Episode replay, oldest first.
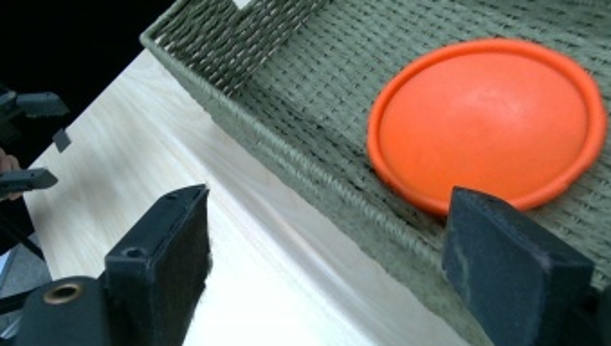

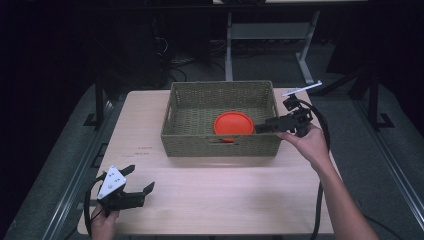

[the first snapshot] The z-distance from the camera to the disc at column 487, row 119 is 28.2 centimeters.
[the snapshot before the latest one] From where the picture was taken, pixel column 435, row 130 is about 29.2 centimeters away.
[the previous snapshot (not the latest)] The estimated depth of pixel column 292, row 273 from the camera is 30.3 centimeters.
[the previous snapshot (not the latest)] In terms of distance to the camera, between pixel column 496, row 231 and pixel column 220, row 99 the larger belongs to pixel column 220, row 99.
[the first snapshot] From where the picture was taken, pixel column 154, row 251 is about 6.7 centimeters away.
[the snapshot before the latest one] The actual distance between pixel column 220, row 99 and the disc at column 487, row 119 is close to 18.6 centimeters.
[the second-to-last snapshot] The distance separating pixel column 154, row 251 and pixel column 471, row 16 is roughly 35.9 centimeters.
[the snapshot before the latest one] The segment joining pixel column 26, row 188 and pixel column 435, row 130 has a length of 34.9 centimeters.
